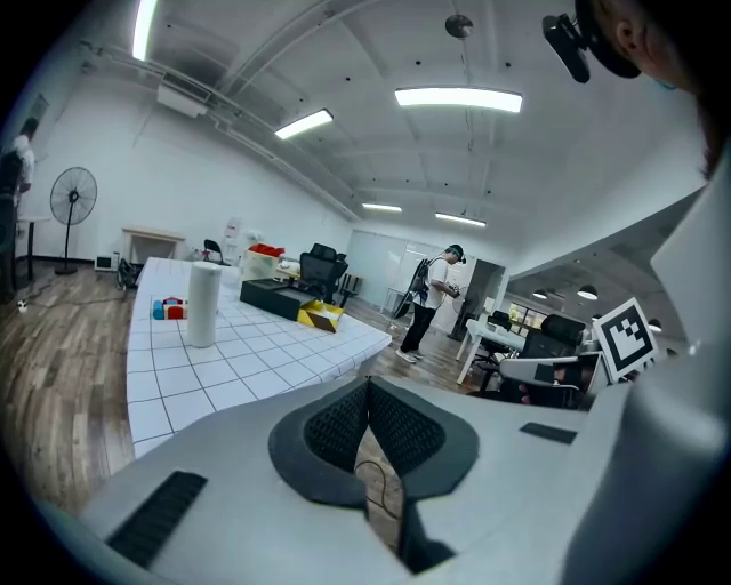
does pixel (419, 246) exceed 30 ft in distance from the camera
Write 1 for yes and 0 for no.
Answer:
0
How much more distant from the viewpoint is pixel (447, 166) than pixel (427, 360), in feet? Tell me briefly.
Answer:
Depth-wise, pixel (447, 166) exceeds pixel (427, 360) by 2 ft.
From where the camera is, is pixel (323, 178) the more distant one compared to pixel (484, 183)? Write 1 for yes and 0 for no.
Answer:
1
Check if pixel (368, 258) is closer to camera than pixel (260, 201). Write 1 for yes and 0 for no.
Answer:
0
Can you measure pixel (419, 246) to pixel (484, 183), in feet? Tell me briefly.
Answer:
distance from pixel (419, 246) to pixel (484, 183) is roughly 8 ft
